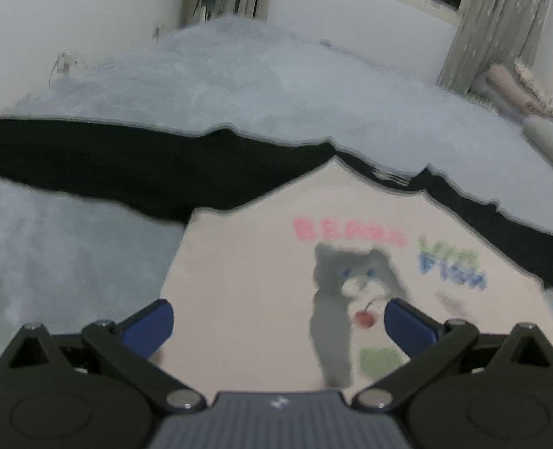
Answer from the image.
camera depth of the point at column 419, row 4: 189.0 cm.
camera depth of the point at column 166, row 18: 179.1 cm.
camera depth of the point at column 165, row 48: 65.0 cm.
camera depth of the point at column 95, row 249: 20.5 cm.
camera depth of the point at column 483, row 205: 37.6 cm.
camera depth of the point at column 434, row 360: 6.9 cm.
